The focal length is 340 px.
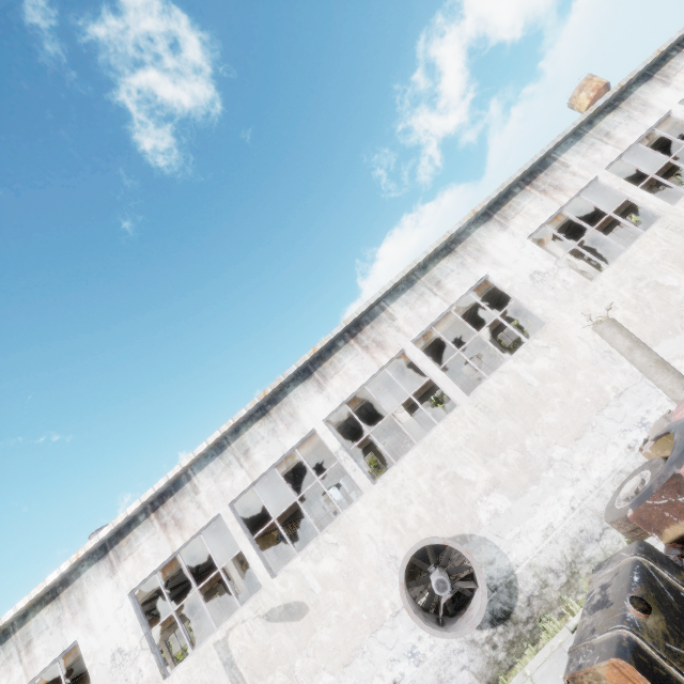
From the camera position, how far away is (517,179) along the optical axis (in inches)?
512

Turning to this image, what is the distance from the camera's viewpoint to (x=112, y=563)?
1130 centimetres

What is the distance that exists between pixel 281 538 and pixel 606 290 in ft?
62.0

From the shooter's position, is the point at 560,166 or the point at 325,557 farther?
the point at 560,166

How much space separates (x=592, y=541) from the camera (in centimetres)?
914

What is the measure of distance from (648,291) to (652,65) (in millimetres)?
10403

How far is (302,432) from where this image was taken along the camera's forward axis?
1157 centimetres

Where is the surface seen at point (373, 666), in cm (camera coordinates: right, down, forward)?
(84, 865, 912)

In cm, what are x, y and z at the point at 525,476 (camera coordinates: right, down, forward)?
(533, 390, 994)

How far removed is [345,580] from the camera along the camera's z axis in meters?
9.90

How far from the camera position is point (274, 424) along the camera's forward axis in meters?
11.8

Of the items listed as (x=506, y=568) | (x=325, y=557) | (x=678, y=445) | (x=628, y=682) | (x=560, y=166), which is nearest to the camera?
(x=628, y=682)

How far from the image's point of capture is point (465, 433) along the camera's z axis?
1062cm

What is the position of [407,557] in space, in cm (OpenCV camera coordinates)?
(177, 580, 921)

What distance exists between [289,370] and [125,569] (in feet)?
27.3

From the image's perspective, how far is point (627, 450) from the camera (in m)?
9.68

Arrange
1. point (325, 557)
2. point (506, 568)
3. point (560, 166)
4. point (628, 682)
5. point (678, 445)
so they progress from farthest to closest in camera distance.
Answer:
point (560, 166) > point (325, 557) > point (506, 568) > point (678, 445) > point (628, 682)

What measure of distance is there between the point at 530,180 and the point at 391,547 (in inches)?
548

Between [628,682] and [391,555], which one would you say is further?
[391,555]

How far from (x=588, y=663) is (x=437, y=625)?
753 centimetres

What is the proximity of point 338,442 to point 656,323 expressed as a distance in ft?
35.0

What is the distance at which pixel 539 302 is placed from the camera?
37.9 ft

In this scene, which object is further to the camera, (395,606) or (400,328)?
(400,328)
